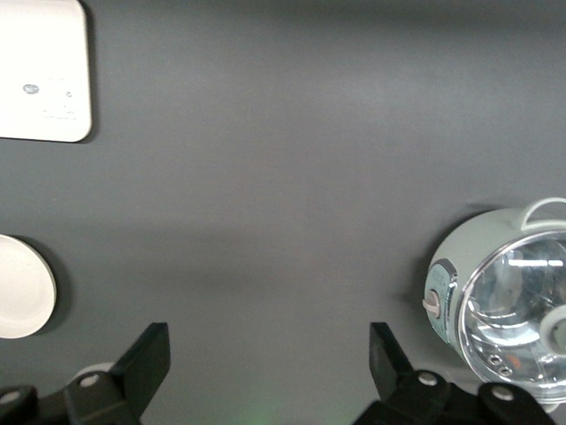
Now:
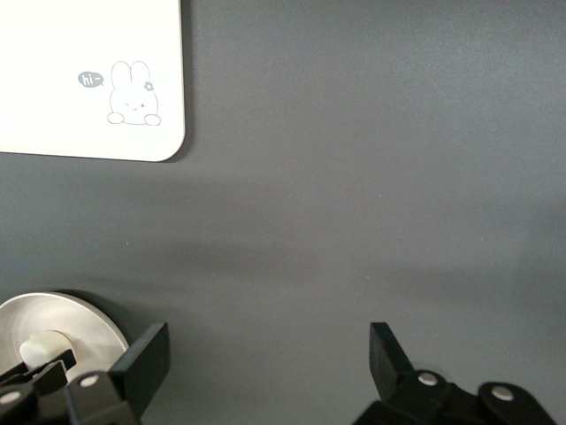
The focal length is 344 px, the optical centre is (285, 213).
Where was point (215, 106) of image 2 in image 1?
[110, 108]
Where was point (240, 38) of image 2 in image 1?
[123, 66]
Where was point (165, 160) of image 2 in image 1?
[78, 142]
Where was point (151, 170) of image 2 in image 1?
[70, 148]
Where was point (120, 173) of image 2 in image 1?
[50, 150]
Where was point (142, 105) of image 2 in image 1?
[64, 106]
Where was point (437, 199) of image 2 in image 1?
[249, 167]
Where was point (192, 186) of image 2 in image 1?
[97, 159]
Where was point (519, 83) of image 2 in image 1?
[287, 95]
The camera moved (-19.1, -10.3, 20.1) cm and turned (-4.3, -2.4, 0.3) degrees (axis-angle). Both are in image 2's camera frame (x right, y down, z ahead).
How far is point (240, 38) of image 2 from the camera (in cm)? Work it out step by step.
Match in image 1: (123, 66)
Lens distortion: small
Corrected for the turn = (123, 66) rotated by (4.3, 2.4, -0.3) degrees = (134, 38)
Shift in x = 134 - 240 = -106 px
Pixels from centre = 134 - 285 = -151 px
Depth = (focal length * move right - pixels from centre * move ahead) / shift = (344 * (-19.1) - (-151) * 20.1) / (-106) = (-6570.4 - (-3035.1)) / (-106) = -3535.3 / (-106) = 33.4 cm
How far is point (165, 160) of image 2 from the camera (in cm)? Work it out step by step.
Match in image 1: (78, 142)
Lens distortion: small
Corrected for the turn = (78, 142) rotated by (4.3, 2.4, -0.3) degrees = (93, 118)
Shift in x = 93 - 165 = -72 px
Pixels from centre = 93 - 285 = -192 px
Depth = (focal length * move right - pixels from centre * move ahead) / shift = (344 * (-19.1) - (-192) * 20.1) / (-72) = (-6570.4 - (-3859.2)) / (-72) = -2711.2 / (-72) = 37.7 cm
